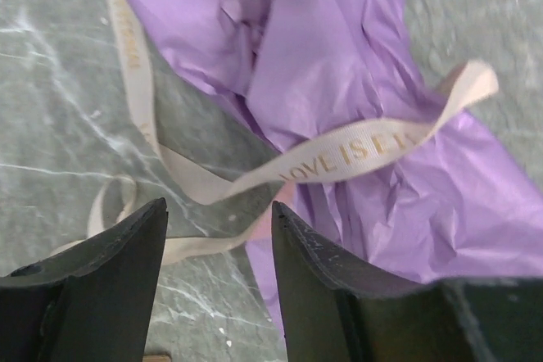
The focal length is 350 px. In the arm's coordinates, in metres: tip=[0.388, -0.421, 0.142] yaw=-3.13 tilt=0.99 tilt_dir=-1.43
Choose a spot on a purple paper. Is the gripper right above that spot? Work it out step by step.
Purple paper: at (446, 214)
Where the gripper would land: (255, 205)
Offset right in the image ≈ 0.103 m
Offset up in the image ≈ -0.001 m
Image right, in the arm's axes = (cos(yaw), sin(yaw)) = (cos(-3.13), sin(-3.13)) = (-1.000, -0.012)
Image up, in the arm's axes = (-sin(yaw), cos(yaw)) = (0.012, -1.000)
Move = offset right * image right + offset up * image up = 0.103 * (-1.000, -0.012) + (-0.001) * (0.012, -1.000) = (-0.103, 0.000) m
Target = tip + move = (0.388, -0.421) + (-0.103, 0.000) = (0.285, -0.421) m
Distance to move = sqrt((-0.103)^2 + 0.000^2) = 0.103 m
Lined up (within 0.02 m)? 0.103 >= 0.02, so no
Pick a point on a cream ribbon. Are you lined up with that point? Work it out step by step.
Cream ribbon: at (347, 152)
Where the gripper would land: (255, 205)
Offset right in the image ≈ 0.055 m
Offset up in the image ≈ 0.027 m
Image right, in the arm's axes = (cos(yaw), sin(yaw)) = (cos(-3.13), sin(-3.13)) = (-1.000, -0.012)
Image up, in the arm's axes = (-sin(yaw), cos(yaw)) = (0.012, -1.000)
Move = offset right * image right + offset up * image up = 0.055 * (-1.000, -0.012) + 0.027 * (0.012, -1.000) = (-0.055, -0.028) m
Target = tip + move = (0.388, -0.421) + (-0.055, -0.028) = (0.333, -0.449) m
Distance to move = sqrt((-0.055)^2 + (-0.028)^2) = 0.062 m
Lined up (within 0.02 m)? 0.062 >= 0.02, so no
